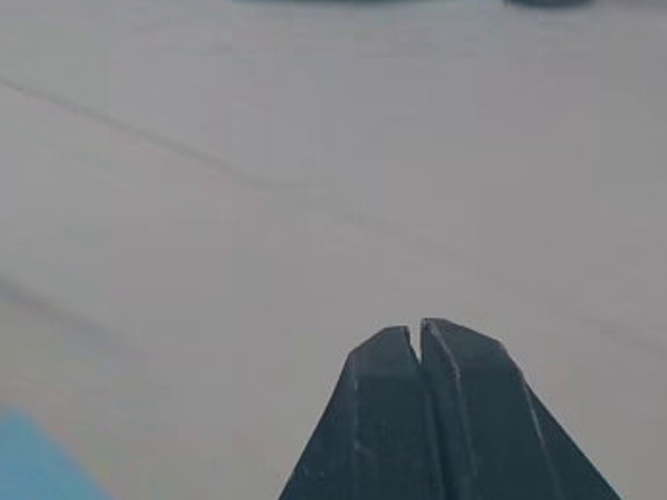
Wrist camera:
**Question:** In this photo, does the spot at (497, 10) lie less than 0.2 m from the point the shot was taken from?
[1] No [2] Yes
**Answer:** [1]

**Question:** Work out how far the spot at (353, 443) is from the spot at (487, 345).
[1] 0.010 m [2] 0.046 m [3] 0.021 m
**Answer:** [3]

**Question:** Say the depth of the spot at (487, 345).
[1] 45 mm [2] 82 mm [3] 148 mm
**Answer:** [2]

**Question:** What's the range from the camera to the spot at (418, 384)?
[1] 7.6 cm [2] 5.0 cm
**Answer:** [1]

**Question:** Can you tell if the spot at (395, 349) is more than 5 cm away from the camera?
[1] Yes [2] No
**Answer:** [1]

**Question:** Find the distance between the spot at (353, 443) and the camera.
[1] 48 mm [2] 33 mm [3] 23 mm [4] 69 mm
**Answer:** [4]

